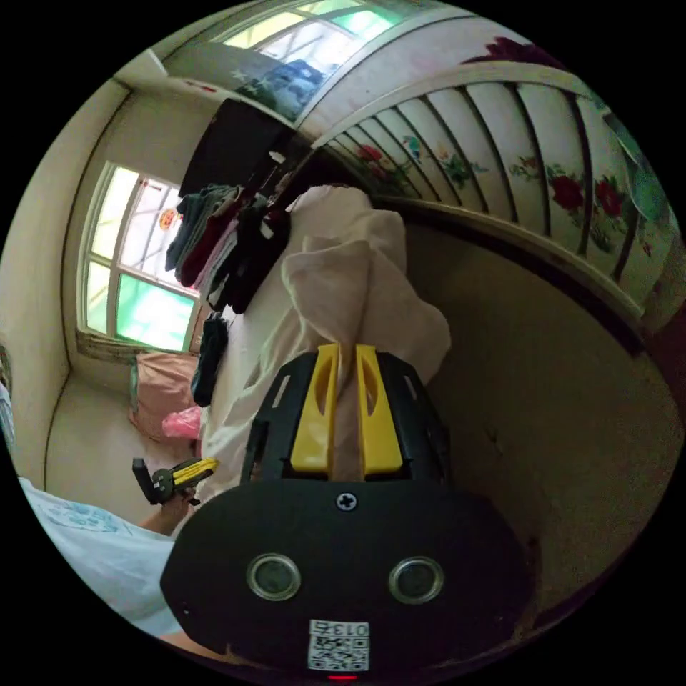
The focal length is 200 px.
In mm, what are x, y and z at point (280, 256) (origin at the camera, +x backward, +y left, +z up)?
(-573, 202, 288)

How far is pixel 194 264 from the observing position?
561 millimetres

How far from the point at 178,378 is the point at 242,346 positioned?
7.149ft

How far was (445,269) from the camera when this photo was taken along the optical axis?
1089 mm

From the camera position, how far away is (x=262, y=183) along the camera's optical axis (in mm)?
1099

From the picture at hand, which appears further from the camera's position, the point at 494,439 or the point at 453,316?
the point at 453,316

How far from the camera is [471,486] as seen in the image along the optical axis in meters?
0.705

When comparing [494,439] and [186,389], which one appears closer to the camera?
[494,439]

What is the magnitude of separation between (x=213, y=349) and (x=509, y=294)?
1.469m

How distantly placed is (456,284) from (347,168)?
3.447 ft

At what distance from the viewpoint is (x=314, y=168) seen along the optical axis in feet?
3.165

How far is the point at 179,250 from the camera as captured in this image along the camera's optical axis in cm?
52.9

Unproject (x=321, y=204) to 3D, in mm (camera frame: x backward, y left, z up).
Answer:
(-466, 62, 398)

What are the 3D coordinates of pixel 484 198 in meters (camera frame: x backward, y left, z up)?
(-0.520, -0.537, 0.575)

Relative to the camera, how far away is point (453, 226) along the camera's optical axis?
3.217 feet

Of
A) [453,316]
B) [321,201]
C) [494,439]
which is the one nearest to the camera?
[321,201]

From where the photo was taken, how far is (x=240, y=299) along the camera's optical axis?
675 mm

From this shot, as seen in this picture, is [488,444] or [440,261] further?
[440,261]

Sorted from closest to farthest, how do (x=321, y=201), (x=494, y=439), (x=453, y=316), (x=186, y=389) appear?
(x=321, y=201), (x=494, y=439), (x=453, y=316), (x=186, y=389)

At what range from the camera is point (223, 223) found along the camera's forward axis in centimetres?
47.9

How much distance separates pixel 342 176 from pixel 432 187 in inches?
28.01

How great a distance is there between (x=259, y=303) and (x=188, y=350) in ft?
7.994

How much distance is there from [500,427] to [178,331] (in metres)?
3.290
